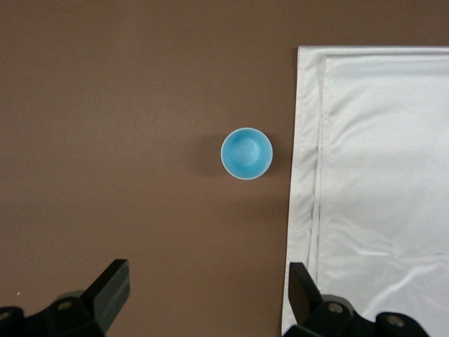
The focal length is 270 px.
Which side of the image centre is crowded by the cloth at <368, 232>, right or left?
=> right
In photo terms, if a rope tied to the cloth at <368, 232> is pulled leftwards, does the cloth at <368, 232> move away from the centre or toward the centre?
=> toward the centre
